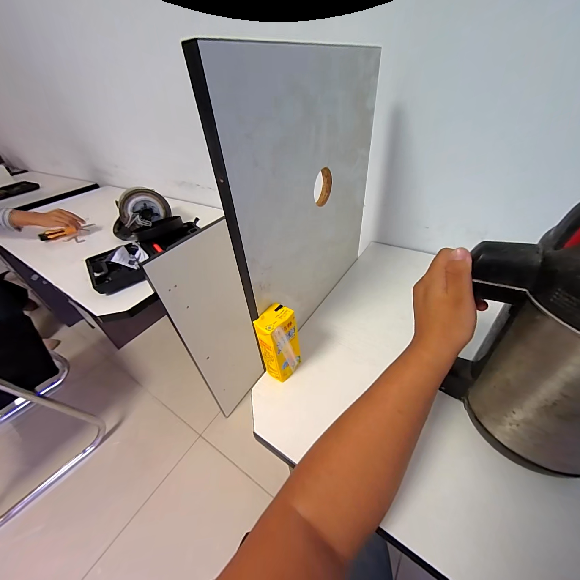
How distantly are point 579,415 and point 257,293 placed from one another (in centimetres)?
34.3

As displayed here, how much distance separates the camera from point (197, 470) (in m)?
1.027

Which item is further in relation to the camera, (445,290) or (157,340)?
(157,340)

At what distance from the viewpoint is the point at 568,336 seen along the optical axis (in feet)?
0.663

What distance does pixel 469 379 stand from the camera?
0.327 m

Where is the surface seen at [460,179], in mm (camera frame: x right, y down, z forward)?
(385, -251, 572)

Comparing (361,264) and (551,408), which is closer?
(551,408)

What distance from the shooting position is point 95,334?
1.685 m

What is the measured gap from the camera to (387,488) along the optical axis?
0.235m

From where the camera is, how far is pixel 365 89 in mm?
429

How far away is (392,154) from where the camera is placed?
2.005 feet

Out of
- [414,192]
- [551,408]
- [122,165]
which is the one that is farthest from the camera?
[122,165]

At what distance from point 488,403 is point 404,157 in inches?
21.56

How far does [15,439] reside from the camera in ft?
4.199

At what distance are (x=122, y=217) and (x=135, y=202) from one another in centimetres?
6.8

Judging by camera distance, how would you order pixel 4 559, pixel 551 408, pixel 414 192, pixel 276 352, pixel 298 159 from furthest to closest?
pixel 4 559
pixel 414 192
pixel 276 352
pixel 298 159
pixel 551 408

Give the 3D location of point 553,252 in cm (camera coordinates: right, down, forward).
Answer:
(21.3, -3.1, 20.4)

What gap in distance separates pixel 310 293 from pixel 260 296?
0.532ft

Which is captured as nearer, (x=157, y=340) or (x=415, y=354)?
(x=415, y=354)

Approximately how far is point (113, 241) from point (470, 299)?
119.3 cm

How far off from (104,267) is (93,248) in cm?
35.5

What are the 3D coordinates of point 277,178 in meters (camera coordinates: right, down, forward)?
(-0.015, -0.138, 0.313)

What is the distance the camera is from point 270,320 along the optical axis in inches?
14.34
